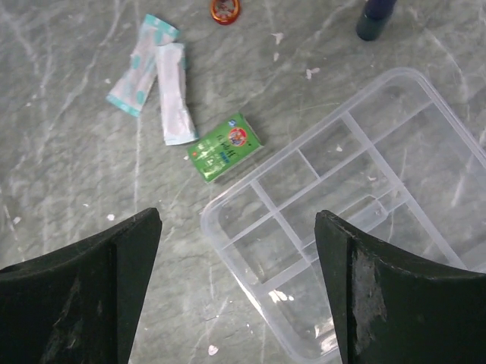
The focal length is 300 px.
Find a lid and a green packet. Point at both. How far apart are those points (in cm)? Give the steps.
Lid: pixel (390, 162), depth ≈ 24.0 cm
Green packet: pixel (231, 142), depth ≈ 24.3 cm
Gap across the image ≈ 12.9 cm
Depth gap = 24.3 − 24.0 = 0.3 cm
Total distance = √(gap across the image² + depth gap²) = √(12.9² + 0.3²) = 12.9 cm
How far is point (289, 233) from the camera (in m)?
0.258
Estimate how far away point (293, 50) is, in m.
0.250
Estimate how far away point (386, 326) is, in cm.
7.4
